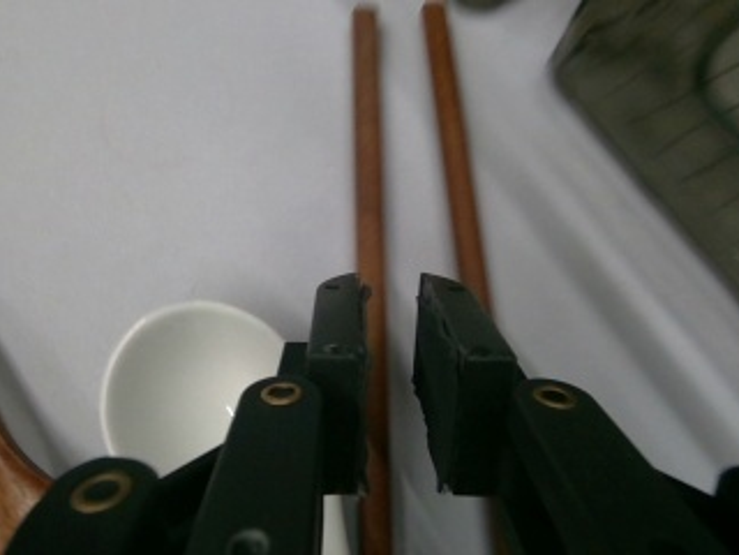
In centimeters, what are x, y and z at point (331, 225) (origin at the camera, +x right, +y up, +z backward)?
(-1.0, 1.4, -13.1)

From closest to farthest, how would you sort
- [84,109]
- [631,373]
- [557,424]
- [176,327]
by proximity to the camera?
[557,424], [176,327], [631,373], [84,109]

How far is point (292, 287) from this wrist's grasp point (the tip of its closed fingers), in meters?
0.025

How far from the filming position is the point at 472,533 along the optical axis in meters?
0.109

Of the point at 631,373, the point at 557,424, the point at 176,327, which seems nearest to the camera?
the point at 557,424

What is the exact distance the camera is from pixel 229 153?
0.452ft

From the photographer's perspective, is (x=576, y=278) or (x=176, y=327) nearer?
(x=176, y=327)

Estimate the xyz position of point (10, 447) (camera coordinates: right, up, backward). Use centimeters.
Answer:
(-7.7, -3.7, -10.3)

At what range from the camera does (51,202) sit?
5.19 inches

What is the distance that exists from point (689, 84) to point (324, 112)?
0.087 m

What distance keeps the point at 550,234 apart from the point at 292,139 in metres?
0.074

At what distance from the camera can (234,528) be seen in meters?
0.047

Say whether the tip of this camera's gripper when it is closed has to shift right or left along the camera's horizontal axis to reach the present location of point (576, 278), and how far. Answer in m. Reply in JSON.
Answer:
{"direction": "right", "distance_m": 0.049}

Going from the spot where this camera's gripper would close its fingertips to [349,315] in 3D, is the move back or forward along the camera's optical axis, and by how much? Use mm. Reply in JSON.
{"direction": "back", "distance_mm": 31}

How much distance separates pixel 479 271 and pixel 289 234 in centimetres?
4.9

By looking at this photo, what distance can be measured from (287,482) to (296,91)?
0.120 metres

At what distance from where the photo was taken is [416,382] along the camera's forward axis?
0.298 ft

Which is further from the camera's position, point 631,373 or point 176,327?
point 631,373

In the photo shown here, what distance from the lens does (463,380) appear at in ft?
0.233

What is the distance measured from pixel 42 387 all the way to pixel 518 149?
0.136 meters

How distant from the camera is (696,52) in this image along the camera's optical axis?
104 millimetres

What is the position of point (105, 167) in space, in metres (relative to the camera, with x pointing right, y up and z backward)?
(-0.074, 0.031, -0.136)

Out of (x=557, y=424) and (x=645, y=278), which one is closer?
(x=557, y=424)

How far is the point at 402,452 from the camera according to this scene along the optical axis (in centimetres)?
11.4

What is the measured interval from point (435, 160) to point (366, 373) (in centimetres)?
8.1

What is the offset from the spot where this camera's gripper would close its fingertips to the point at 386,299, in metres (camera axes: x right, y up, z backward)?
(0.002, 0.001, -0.013)

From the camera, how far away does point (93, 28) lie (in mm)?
152
